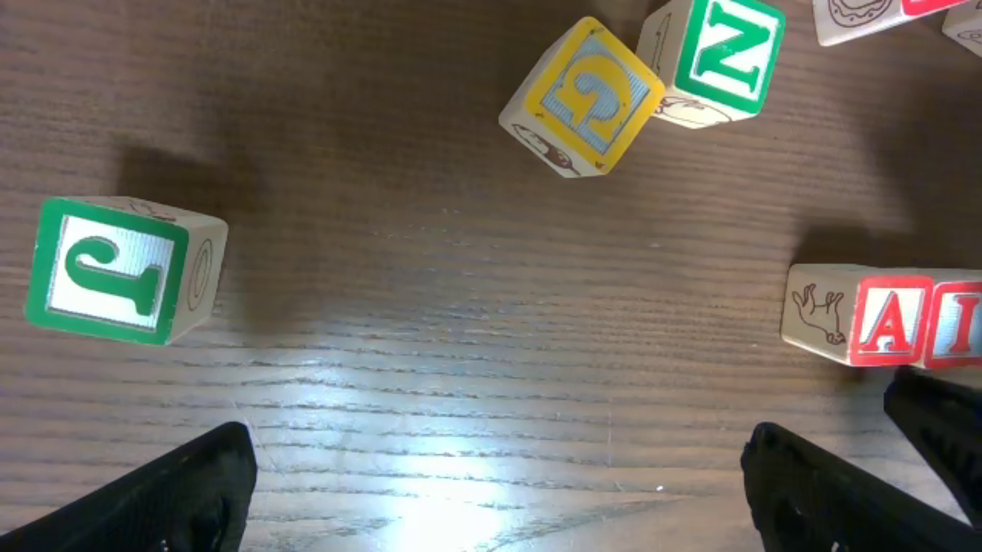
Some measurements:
Lining my fingers up with the cube seen at (580,106) takes a sideways move of 2.3 cm to the right.
The cube seen at (580,106) lies ahead of the gripper tips, along the gripper axis, by 6.5 cm.
In the end effector frame, the vertical misalignment between the approach axis and the cube seen at (580,106) is 5.5 cm up.
